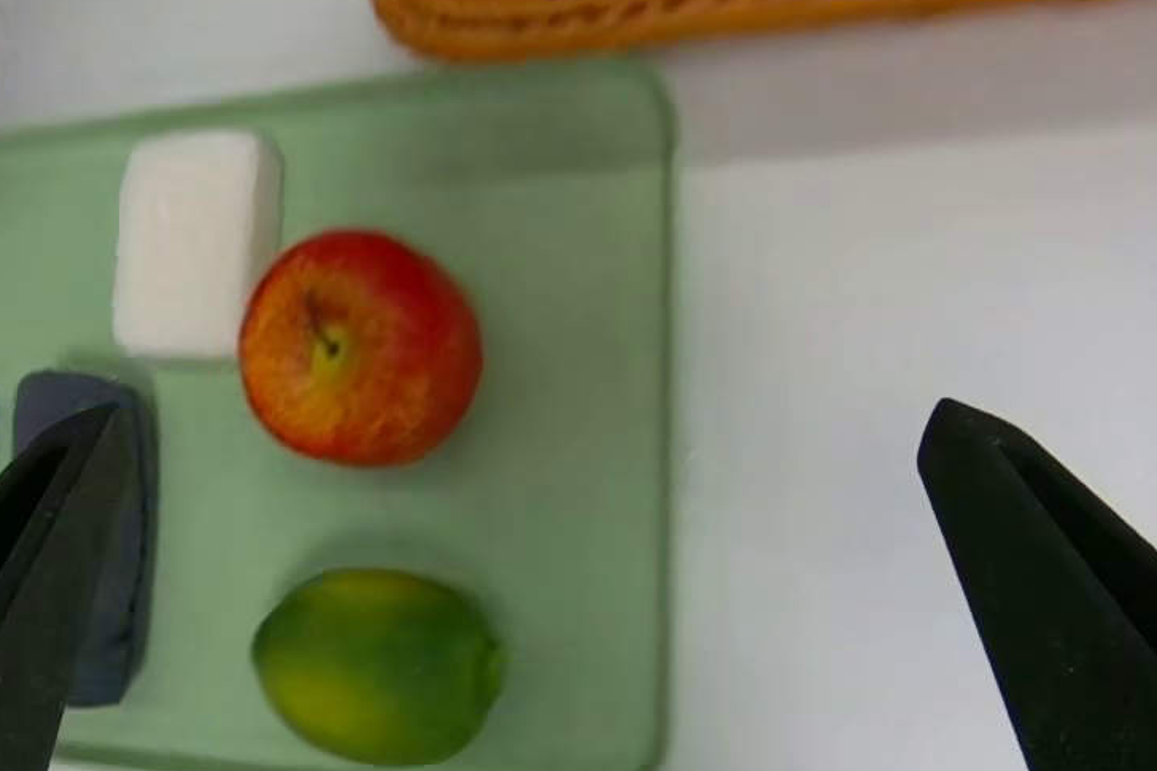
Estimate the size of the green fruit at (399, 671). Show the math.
True span: about 8.0 cm
Opposite edges: (257, 636), (494, 695)
Span in the image = sqrt((494 - 257)^2 + (695 - 636)^2) = 244 px
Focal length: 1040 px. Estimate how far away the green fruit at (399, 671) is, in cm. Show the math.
Distance = focal length * true span / span in the image = 1040 * 8.0 / 244 = 34.1 cm
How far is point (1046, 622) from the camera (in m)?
0.091
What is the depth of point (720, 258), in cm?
34.6
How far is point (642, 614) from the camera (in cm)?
34.9
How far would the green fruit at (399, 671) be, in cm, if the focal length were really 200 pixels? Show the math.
Distance = focal length * true span / span in the image = 200 * 8.0 / 244 = 6.6 cm
